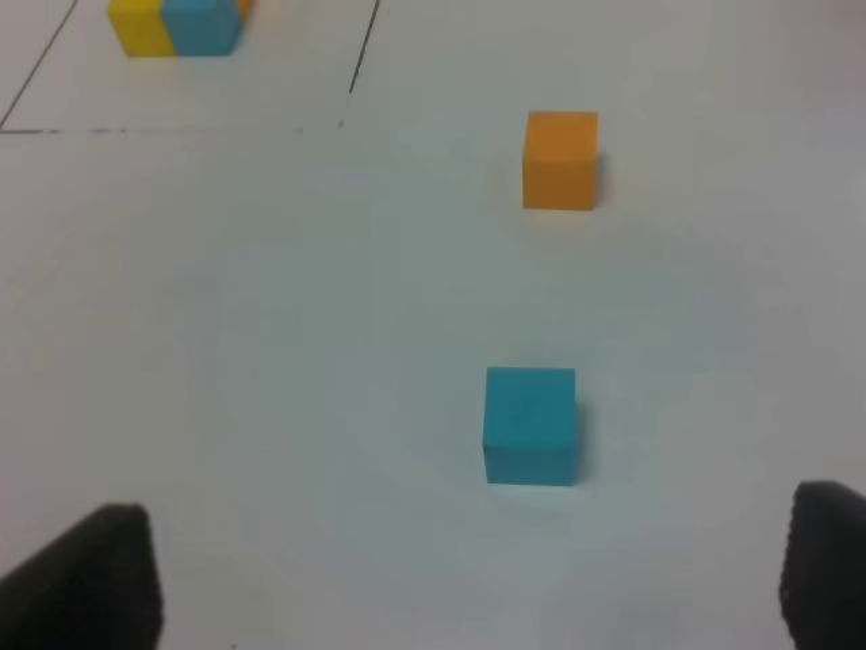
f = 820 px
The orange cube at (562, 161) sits 14 inches from the gripper's fingertips.
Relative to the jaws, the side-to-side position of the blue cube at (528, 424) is 2 inches to the right.
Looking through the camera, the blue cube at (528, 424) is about 14 inches away.
